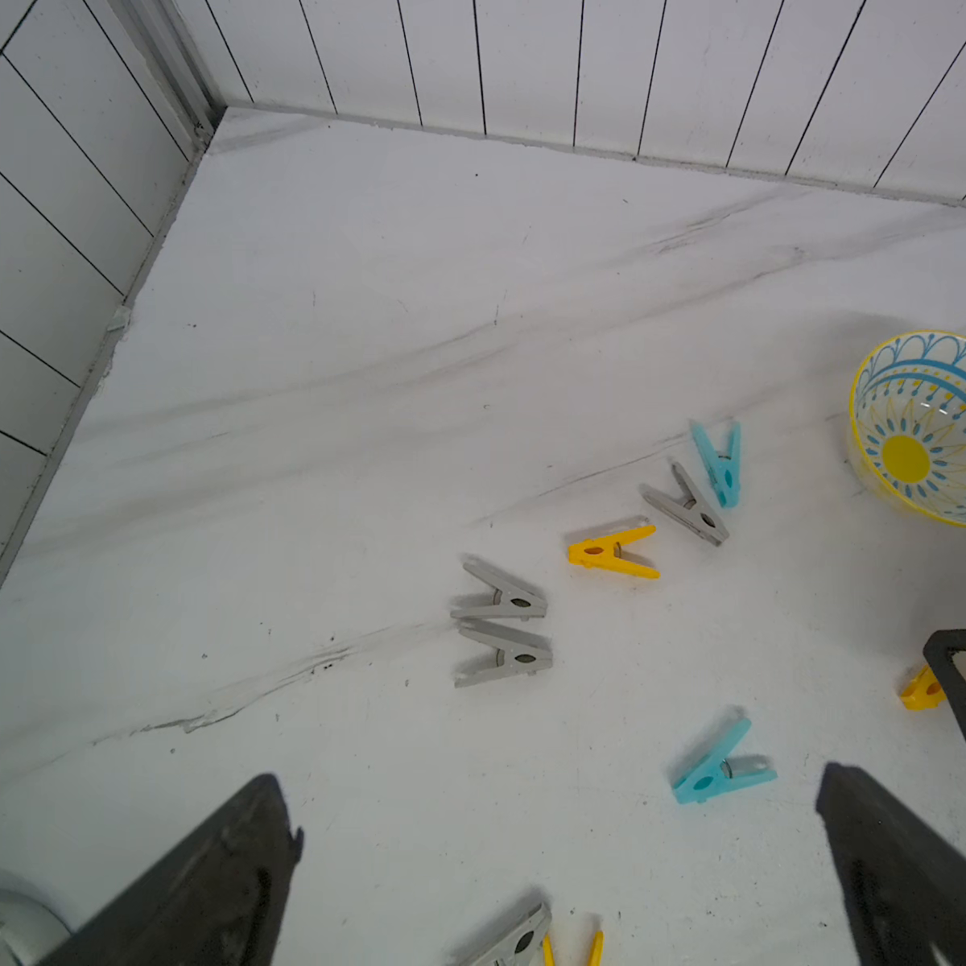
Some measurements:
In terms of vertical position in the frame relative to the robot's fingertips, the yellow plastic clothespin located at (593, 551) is further up.
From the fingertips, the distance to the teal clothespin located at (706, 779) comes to 23.6 cm.
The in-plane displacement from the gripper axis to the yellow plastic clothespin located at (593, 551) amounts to 3.4 cm right and 9.6 cm down.
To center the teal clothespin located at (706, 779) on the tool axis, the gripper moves 8.9 cm right and 17.5 cm down.
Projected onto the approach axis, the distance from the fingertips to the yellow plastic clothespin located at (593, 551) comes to 21.7 cm.
